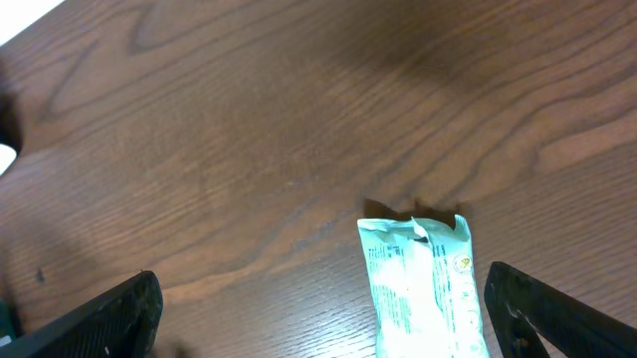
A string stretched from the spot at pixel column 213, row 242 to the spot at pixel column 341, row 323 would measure 13.1 centimeters.
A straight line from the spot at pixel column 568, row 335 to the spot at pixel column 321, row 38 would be 25.8 centimeters long.
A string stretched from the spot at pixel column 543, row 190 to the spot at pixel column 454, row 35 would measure 13.0 centimeters.
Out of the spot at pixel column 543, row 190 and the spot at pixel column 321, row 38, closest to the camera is the spot at pixel column 543, row 190.
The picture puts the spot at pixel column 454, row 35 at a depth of 24.2 centimeters.
